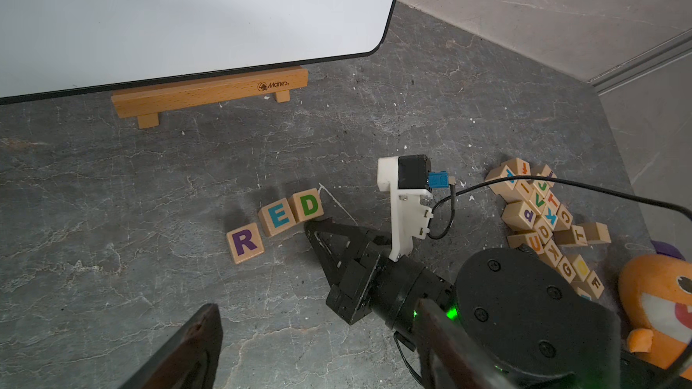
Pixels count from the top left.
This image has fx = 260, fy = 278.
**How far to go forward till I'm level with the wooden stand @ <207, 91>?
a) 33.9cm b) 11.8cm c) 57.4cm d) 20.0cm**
d) 20.0cm

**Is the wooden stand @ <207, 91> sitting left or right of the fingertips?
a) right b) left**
b) left

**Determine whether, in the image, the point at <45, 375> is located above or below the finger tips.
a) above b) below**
b) below

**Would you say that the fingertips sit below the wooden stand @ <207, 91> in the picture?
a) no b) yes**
b) yes

